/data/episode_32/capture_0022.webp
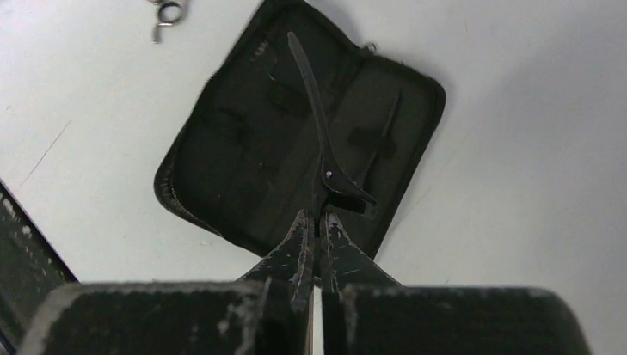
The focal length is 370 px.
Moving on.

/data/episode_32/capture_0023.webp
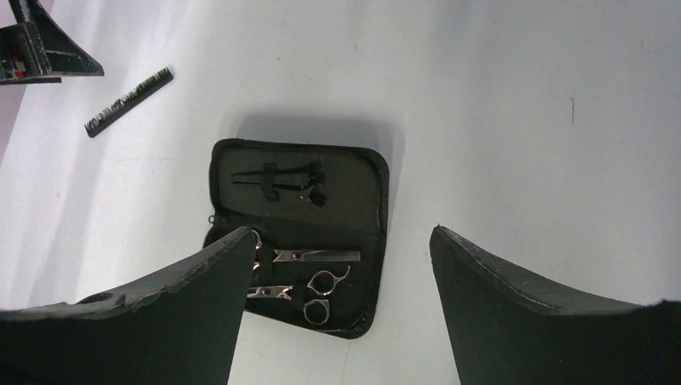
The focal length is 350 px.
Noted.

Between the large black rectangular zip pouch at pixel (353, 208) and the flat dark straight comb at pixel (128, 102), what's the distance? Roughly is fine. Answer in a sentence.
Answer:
From the large black rectangular zip pouch at pixel (353, 208) to the flat dark straight comb at pixel (128, 102) it is 409 millimetres.
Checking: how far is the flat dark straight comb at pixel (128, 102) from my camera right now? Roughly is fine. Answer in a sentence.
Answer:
The scene depth at the flat dark straight comb at pixel (128, 102) is 522 millimetres.
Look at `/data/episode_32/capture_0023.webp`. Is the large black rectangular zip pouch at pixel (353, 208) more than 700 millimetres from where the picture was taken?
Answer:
No
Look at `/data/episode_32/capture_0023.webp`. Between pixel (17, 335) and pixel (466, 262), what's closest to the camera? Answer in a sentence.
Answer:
Between pixel (17, 335) and pixel (466, 262), the one more in the foreground is pixel (17, 335).
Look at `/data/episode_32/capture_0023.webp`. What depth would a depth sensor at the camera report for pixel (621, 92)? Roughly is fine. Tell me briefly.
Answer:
The camera sees pixel (621, 92) at a depth of 310 millimetres.
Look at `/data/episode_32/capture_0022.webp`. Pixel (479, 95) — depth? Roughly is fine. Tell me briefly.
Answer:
The scene depth at pixel (479, 95) is 361 millimetres.
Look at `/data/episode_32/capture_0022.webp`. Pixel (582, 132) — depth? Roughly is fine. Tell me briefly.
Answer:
The range from the camera to pixel (582, 132) is 363 millimetres.
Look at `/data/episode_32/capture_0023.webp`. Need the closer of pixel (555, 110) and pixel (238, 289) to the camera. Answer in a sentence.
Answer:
When pixel (555, 110) and pixel (238, 289) are compared by distance to the camera, the closer is pixel (238, 289).
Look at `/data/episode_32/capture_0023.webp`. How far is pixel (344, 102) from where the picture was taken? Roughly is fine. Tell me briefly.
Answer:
The range from the camera to pixel (344, 102) is 401 millimetres.
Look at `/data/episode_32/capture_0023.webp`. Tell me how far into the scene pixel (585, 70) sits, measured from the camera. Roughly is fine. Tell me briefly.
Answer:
Pixel (585, 70) lies at roughly 323 millimetres from the camera.
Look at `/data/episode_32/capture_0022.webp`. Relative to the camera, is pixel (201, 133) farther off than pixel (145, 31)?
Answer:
No
